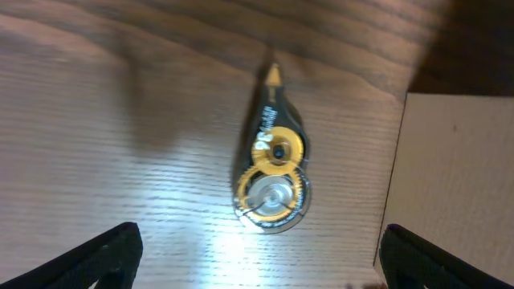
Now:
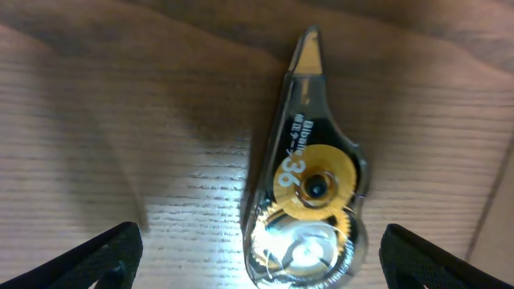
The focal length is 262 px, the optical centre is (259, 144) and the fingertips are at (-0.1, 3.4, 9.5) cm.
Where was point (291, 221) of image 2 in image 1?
[263, 177]
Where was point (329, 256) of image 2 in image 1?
[287, 201]
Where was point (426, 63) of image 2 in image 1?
[343, 84]
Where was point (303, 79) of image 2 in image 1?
[271, 88]
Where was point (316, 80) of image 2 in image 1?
[278, 89]
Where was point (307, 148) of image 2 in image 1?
[272, 127]
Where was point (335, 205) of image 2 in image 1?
[290, 165]
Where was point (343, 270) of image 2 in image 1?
[295, 211]
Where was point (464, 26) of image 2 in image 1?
[362, 66]
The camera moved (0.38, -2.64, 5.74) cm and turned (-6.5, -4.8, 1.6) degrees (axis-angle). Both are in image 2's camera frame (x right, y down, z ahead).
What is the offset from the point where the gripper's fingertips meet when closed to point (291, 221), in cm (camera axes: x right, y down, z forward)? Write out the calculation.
Match in image 1: (263, 177)
Lens distortion: small
With the camera's turn undone = (263, 177) rotated by (6.5, 4.8, -1.6) degrees = (285, 147)
Shift in y = 147 − 221 = -74 px
Pixels from centre = 147 − 144 = 3 px
Depth = (focal length × move down − pixels from centre × move ahead) ÷ shift = (262 × (-2.64) − 3 × 5.74) ÷ (-74) = (-691.68 − 17.22) ÷ (-74) = -708.9 ÷ (-74) = 9.6 cm
Right of the camera = (x − centre x) × depth ÷ focal length = (291 − 259) × 9.6 ÷ 262 = 1.2 cm
Down from the camera = (y − centre y) × depth ÷ focal length = (221 − 144) × 9.6 ÷ 262 = 2.8 cm
Offset = (right, down, depth) − fingertips = (1.2, 2.8, 9.6) − (-0.1, 3.4, 9.5) = (1.3, -0.6, 0.1) cm
If I closed now, would that point be between the fingertips? yes
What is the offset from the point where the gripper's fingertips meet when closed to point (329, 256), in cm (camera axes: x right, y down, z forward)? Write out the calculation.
Match in image 1: (287, 201)
Lens distortion: small
With the camera's turn undone = (287, 201) rotated by (6.5, 4.8, -1.6) degrees = (310, 170)
Shift in y = 170 − 256 = -86 px
Pixels from centre = 170 − 144 = 26 px
Depth = (focal length × move down − pixels from centre × move ahead) ÷ shift = (262 × (-2.64) − 26 × 5.74) ÷ (-86) = (-691.68 − 149.24) ÷ (-86) = -840.92 ÷ (-86) = 9.8 cm
Right of the camera = (x − centre x) × depth ÷ focal length = (329 − 259) × 9.8 ÷ 262 = 2.6 cm
Down from the camera = (y − centre y) × depth ÷ focal length = (256 − 144) × 9.8 ÷ 262 = 4.2 cm
Offset = (right, down, depth) − fingertips = (2.6, 4.2, 9.8) − (-0.1, 3.4, 9.5) = (2.7, 0.8, 0.3) cm
If I closed now, would that point be between the fingertips? maybe
